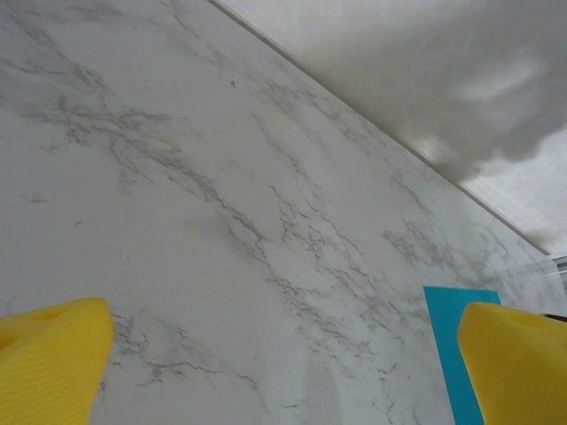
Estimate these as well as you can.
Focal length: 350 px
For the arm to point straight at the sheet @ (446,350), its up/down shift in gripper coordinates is 26 centimetres down.
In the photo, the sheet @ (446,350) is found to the right of the gripper.
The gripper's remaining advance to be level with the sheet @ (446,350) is 20 centimetres.
